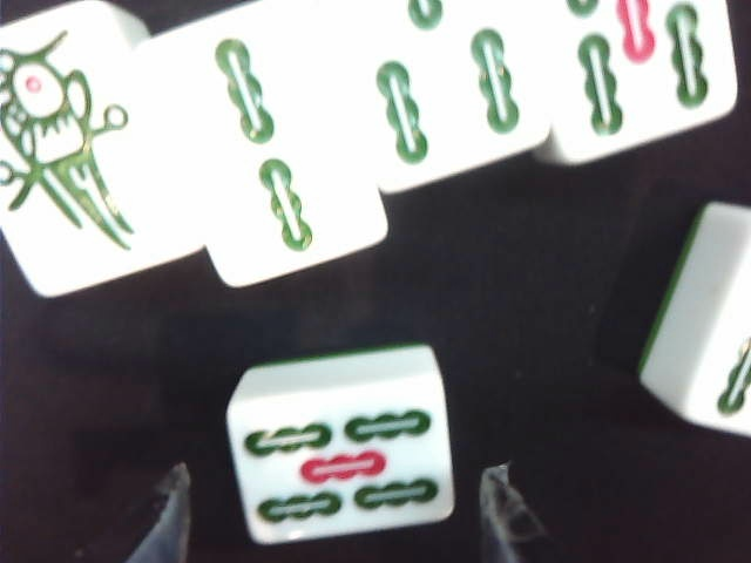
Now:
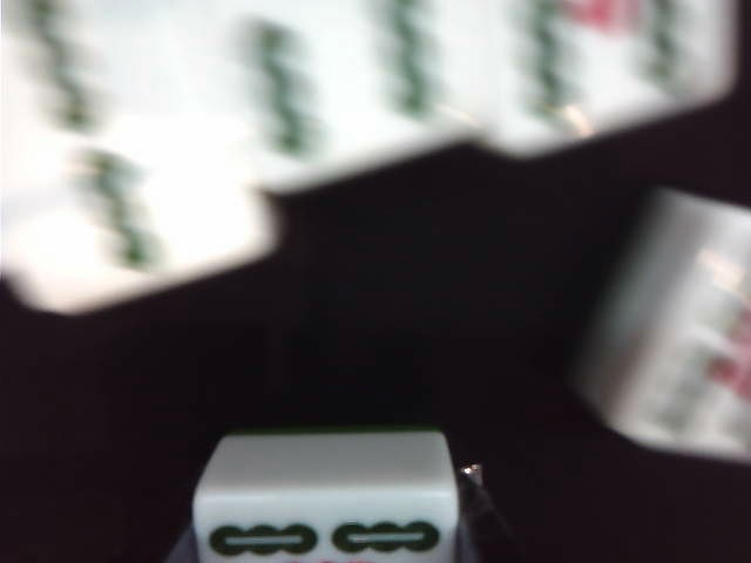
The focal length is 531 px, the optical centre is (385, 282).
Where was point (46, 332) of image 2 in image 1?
[212, 305]
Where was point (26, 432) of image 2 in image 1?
[184, 389]
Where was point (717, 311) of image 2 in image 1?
out of view
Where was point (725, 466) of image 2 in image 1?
out of view
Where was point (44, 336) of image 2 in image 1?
[210, 308]
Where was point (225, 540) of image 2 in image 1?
moved
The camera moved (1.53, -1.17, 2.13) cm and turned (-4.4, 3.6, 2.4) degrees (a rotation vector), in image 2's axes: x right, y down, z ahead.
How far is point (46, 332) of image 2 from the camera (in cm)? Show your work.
Same point in image 1: (212, 305)
Lens distortion: small
Without the rotation = (212, 305) rotated by (4.4, -3.6, -2.4) degrees = (175, 272)
Shift in x = 175 - 46 = 129 px
Pixels from centre = 175 - 385 = -210 px
Depth = (focal length * move right - pixels from centre * move ahead) / shift = (531 * 1.53 - (-210) * 2.13) / 129 = (812.43 - (-447.3)) / 129 = 1259.73 / 129 = 9.8 cm
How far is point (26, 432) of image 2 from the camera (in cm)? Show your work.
Same point in image 1: (184, 389)
Lens distortion: small
Without the rotation = (184, 389) rotated by (4.4, -3.6, -2.4) degrees = (152, 358)
Shift in x = 152 - 26 = 126 px
Pixels from centre = 152 - 385 = -233 px
Depth = (focal length * move right - pixels from centre * move ahead) / shift = (531 * 1.53 - (-233) * 2.13) / 126 = (812.43 - (-496.29)) / 126 = 1308.72 / 126 = 10.4 cm
